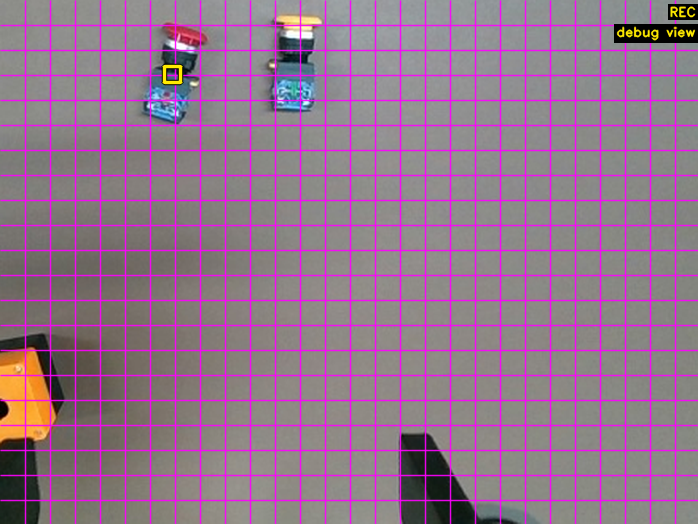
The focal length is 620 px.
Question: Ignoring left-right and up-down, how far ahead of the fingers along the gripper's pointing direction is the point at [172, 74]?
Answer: 366 millimetres

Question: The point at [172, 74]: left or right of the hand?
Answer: Left

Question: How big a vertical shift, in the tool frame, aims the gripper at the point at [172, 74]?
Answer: Up by 141 millimetres

